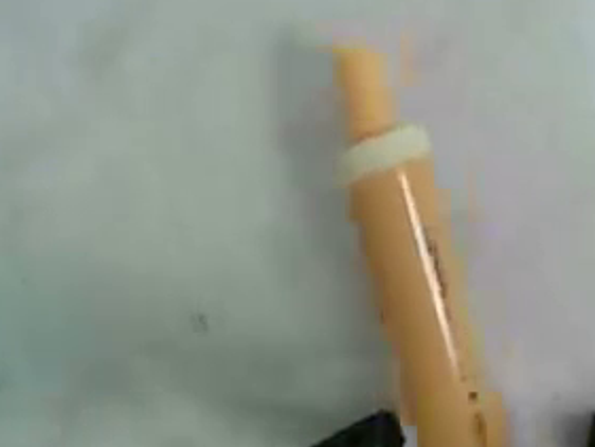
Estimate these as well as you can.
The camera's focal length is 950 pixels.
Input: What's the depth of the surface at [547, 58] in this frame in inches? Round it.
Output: Approx. 5in.
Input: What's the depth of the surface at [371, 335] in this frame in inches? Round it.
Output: Approx. 5in.
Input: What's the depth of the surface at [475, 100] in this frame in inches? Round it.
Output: Approx. 5in.
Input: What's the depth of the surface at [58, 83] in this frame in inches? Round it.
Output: Approx. 5in.
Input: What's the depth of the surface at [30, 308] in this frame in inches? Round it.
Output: Approx. 5in.
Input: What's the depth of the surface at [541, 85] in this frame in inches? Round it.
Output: Approx. 5in.
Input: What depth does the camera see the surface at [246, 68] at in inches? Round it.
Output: Approx. 5in.
